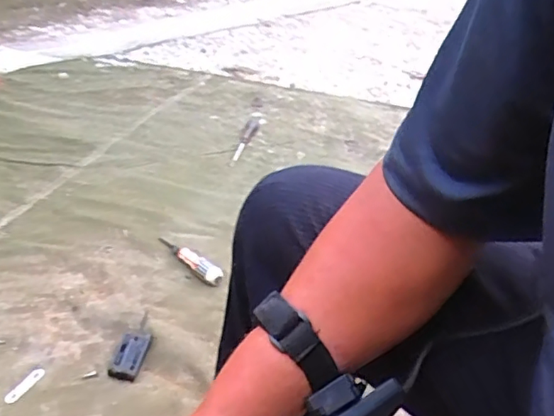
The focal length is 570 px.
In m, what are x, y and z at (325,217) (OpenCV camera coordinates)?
(0.037, 0.007, 0.443)

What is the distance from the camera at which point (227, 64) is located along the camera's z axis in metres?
2.002

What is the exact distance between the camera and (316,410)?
1.160 feet

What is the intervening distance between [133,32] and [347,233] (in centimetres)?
206.4

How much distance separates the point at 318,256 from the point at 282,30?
1.958 m

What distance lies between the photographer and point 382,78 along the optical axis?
1932 mm

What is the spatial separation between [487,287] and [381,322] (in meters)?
0.092

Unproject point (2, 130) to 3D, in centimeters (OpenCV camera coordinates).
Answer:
(-74.4, -21.1, 153.4)

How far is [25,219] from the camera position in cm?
119.2

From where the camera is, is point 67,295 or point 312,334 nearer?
point 312,334

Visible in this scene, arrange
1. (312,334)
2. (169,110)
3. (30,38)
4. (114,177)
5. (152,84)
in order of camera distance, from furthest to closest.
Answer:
(30,38), (152,84), (169,110), (114,177), (312,334)

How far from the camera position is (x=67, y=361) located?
2.999ft

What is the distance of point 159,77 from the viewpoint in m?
1.906

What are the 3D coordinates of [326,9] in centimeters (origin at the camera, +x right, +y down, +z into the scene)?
(20.8, -82.9, 238.3)

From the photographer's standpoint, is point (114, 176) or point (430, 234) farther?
point (114, 176)

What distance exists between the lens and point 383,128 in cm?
155.5

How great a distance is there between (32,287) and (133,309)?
0.207m

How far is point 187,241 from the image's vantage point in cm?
117.0

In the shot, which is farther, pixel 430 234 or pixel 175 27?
pixel 175 27

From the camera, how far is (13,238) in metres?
1.149

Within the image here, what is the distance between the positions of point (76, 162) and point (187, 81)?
560 mm

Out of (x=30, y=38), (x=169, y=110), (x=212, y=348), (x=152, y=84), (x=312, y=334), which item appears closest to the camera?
(x=312, y=334)

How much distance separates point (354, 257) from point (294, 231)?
3.25 inches
